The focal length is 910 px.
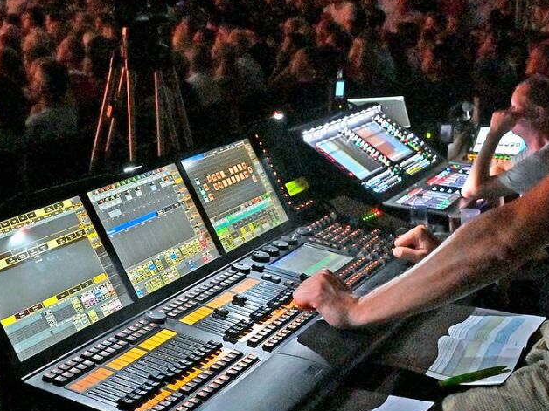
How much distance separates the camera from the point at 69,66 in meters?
5.61

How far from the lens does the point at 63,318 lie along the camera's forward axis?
6.03ft

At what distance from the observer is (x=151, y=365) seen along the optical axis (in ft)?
5.84

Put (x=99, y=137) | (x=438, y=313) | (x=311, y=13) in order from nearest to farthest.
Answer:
(x=438, y=313) < (x=99, y=137) < (x=311, y=13)

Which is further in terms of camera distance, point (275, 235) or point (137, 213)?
point (275, 235)

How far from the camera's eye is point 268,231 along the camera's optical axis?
100 inches

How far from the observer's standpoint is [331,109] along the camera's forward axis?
341 centimetres

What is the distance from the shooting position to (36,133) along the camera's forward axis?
423cm

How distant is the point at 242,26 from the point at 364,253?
6069 mm

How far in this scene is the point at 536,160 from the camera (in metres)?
3.10

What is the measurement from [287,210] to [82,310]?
2.94ft

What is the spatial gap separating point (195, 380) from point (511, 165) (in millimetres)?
2150

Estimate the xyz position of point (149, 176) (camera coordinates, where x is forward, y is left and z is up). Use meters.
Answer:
(2.21, 0.30, 0.07)

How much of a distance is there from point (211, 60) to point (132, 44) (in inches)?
105

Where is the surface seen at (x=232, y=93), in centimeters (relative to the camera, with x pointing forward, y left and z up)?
(547, 25, 67)

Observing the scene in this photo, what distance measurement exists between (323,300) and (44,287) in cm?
56

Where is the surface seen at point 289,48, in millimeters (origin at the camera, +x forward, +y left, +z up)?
(6102, -102, 1051)

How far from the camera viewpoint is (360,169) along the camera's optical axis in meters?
3.16

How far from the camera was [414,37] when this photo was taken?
22.3ft

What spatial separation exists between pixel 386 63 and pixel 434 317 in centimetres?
443

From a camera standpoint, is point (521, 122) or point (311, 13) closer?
point (521, 122)

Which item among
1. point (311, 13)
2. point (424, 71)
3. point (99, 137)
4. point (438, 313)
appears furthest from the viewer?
point (311, 13)

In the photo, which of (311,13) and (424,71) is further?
(311,13)
